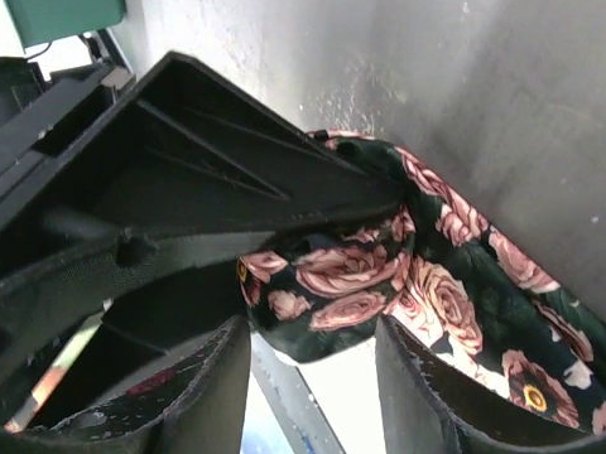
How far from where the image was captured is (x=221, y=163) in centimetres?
13.3

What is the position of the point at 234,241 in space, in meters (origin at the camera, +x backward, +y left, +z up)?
(-0.125, 0.017, -0.004)

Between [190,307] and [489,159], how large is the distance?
10.2cm

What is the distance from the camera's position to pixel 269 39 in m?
0.205

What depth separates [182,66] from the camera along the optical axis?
144mm

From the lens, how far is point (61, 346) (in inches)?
5.88

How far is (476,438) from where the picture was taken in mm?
60

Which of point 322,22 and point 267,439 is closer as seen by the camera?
point 322,22

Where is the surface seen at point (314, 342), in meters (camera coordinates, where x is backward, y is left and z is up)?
(-0.141, -0.004, -0.033)

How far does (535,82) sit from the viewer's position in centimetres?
10.2

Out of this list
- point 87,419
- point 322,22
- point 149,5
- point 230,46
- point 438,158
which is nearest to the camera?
point 87,419

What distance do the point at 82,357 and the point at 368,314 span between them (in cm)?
8.8

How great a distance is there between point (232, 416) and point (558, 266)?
3.25 inches

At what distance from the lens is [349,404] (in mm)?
266

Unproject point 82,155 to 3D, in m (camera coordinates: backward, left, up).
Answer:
(-0.116, 0.050, 0.016)

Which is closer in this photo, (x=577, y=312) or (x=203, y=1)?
(x=577, y=312)

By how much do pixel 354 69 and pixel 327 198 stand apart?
49 mm

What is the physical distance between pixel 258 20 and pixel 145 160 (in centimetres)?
10.4

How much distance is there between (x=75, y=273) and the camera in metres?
0.105

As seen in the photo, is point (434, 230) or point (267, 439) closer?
point (434, 230)

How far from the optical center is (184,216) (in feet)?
0.402

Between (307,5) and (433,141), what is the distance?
0.071 m

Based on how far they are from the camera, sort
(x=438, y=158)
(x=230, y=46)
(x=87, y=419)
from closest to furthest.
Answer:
(x=87, y=419) → (x=438, y=158) → (x=230, y=46)
